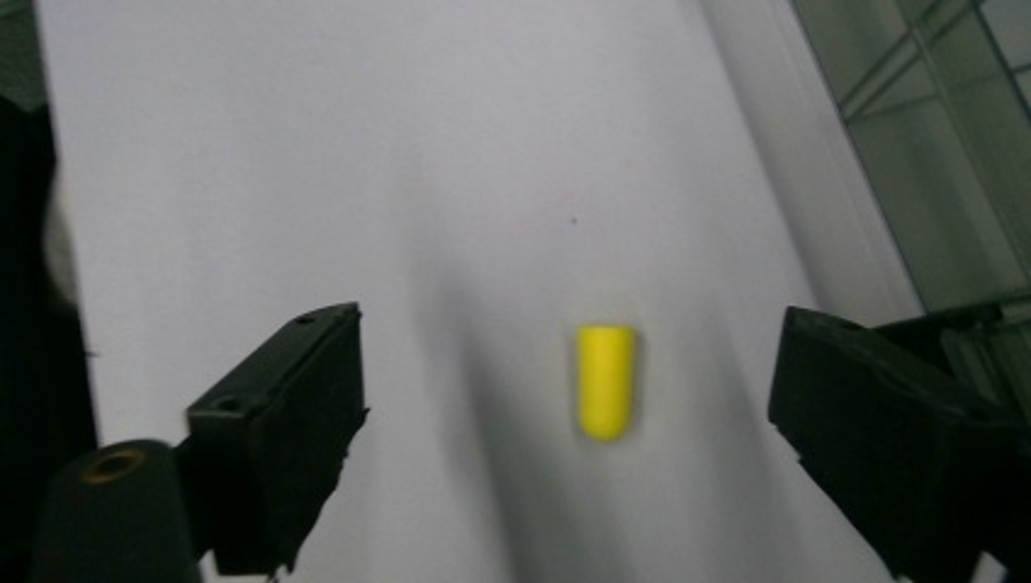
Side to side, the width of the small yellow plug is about one centimetre.
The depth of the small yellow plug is eleven centimetres.
